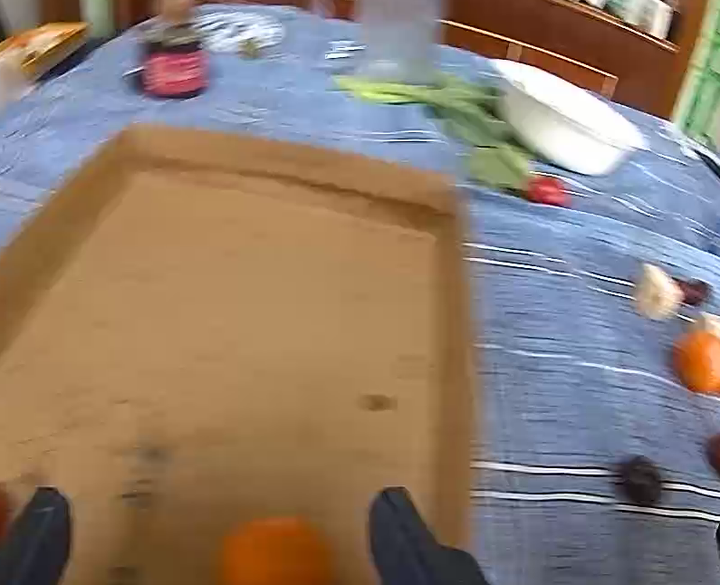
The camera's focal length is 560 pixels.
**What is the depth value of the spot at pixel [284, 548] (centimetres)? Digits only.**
15.5

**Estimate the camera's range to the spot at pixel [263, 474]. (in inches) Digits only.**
7.8

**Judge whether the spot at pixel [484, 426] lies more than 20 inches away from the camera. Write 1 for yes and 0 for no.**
0

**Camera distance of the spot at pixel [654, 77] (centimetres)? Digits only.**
92.9

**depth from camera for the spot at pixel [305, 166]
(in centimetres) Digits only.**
32.4

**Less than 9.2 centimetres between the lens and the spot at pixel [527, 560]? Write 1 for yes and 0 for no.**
0

